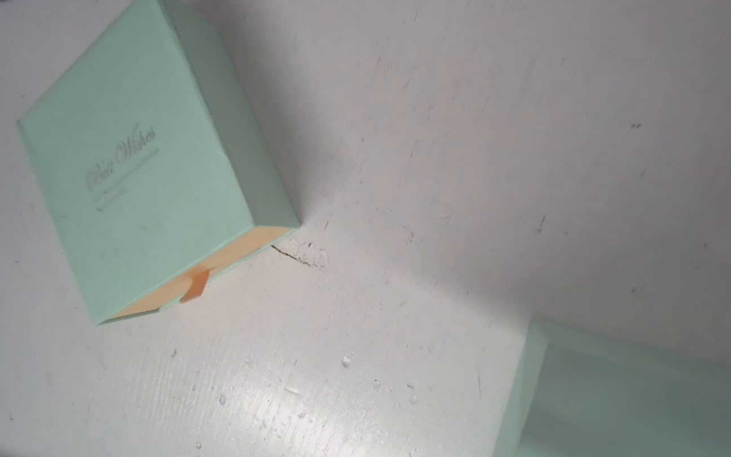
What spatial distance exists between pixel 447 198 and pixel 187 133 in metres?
0.097

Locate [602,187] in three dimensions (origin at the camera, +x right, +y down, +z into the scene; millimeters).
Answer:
(77, -12, 141)

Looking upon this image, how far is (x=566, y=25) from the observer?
0.474ft

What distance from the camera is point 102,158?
0.137 metres

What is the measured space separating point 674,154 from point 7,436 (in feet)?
1.180

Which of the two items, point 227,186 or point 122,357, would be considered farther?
point 122,357

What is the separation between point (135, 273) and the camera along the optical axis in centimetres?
13.4

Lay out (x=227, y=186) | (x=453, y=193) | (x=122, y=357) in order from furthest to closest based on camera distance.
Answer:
(x=122, y=357) → (x=453, y=193) → (x=227, y=186)

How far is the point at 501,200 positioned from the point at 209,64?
0.391 ft

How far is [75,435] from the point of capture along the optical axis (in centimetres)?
18.6

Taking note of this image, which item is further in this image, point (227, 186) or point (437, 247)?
point (437, 247)

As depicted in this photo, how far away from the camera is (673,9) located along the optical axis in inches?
5.48

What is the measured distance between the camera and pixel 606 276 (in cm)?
14.0

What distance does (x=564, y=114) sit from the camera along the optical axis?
0.144m

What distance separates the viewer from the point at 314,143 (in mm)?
160

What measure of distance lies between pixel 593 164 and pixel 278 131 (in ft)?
0.380

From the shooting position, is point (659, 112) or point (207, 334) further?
point (207, 334)

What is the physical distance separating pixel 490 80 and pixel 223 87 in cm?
9.9

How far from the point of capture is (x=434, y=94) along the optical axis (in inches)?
5.97

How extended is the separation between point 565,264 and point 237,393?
0.474 feet

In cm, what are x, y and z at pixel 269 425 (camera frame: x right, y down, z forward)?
(-4.5, 8.6, 16.2)

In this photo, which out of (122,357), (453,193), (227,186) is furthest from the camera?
(122,357)

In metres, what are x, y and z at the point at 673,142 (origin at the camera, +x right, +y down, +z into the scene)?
(0.095, -0.024, 0.138)
